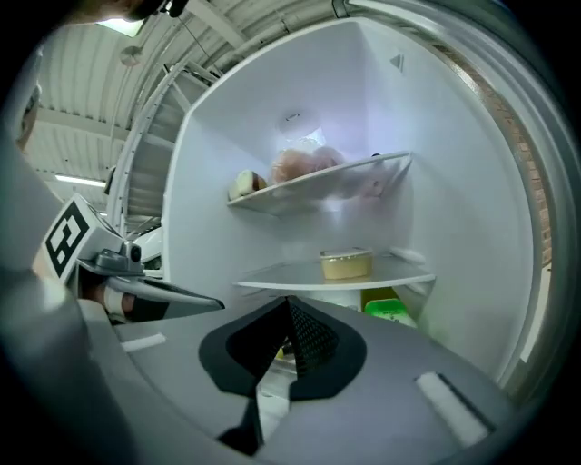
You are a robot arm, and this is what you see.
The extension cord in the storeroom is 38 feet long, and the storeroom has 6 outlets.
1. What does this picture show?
A wide-angle view from a gripper's camera looks into an open white refrigerator with a few food items on its shelves.
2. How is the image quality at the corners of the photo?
The corners are dark and the view is curved, as with a fisheye lens.
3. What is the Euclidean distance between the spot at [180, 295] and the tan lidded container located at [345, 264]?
approx. 254 millimeters
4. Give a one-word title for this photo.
Fridge
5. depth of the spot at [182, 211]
approx. 231 millimeters
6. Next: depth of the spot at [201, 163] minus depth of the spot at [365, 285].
approx. 84 millimeters
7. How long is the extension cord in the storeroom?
The extension cord is 38 feet long.
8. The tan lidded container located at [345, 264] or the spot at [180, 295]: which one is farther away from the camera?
the tan lidded container located at [345, 264]
